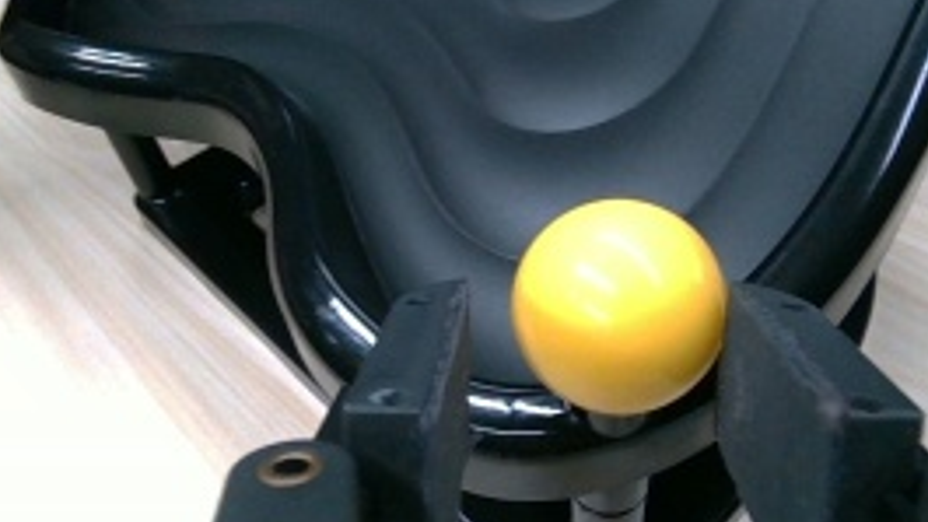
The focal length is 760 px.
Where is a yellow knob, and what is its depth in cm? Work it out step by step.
Position in the image: (621, 292)
Endpoints: (513, 308), (723, 308)
Apparent size = 723 - 513 = 210 px
Physical size ≈ 2.7 cm
Depth = focal length * physical size / apparent size = 760 * 2.7 / 210 = 9.8 cm
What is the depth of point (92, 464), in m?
0.25
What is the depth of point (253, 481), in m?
0.07
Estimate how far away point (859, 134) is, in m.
0.13
